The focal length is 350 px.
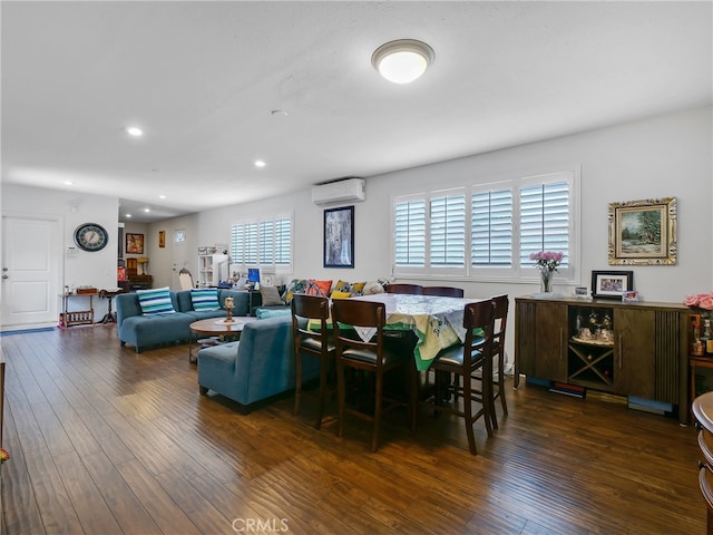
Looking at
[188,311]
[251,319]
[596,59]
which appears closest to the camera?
[596,59]

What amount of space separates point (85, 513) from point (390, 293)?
9.57 feet

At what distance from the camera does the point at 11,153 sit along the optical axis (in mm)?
4363

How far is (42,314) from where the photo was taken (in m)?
6.65

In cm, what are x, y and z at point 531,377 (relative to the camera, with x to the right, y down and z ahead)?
(176, 110, 353)

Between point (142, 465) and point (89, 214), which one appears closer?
point (142, 465)

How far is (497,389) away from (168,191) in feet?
20.8

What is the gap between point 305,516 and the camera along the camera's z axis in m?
1.71

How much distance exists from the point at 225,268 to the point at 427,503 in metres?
7.28

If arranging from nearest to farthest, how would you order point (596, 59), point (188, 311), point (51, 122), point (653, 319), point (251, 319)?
point (596, 59)
point (653, 319)
point (51, 122)
point (251, 319)
point (188, 311)

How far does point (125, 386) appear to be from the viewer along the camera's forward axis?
11.4 ft

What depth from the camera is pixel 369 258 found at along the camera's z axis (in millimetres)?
5418

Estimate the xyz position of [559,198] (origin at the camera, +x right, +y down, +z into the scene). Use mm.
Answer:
(2139, -721, 3703)

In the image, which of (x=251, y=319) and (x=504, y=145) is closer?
(x=504, y=145)

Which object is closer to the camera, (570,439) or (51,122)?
(570,439)

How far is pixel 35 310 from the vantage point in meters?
6.56

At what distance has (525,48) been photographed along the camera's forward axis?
2.20 meters

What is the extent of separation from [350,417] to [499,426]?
45.2 inches

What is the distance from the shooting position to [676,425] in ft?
8.80

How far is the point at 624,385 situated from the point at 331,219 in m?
4.41

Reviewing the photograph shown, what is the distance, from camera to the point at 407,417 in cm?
272

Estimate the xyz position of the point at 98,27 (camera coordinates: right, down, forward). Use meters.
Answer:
(-1.48, -1.38, 2.03)

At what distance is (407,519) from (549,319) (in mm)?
2429
